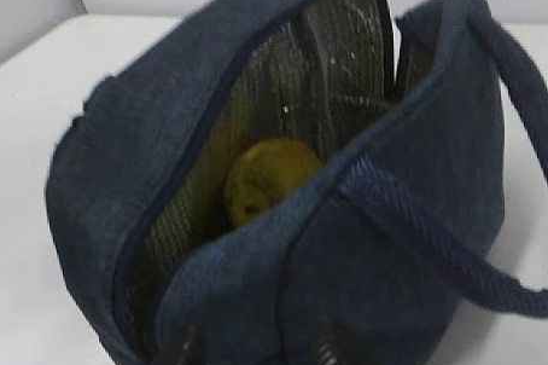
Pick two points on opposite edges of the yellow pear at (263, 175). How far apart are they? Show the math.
Physical size ≈ 6.0 cm
Edges: (225, 204), (306, 144)
Apparent size = sqrt((306 - 225)^2 + (204 - 144)^2) = 101 px
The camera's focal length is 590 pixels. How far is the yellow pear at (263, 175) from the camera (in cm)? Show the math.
Distance = focal length * physical size / apparent size = 590 * 6.0 / 101 = 35.0 cm
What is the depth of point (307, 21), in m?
0.343
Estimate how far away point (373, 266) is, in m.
0.229
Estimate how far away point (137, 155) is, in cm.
24.5
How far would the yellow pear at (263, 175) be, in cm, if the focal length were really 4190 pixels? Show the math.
Distance = focal length * physical size / apparent size = 4190 * 6.0 / 101 = 248.9 cm
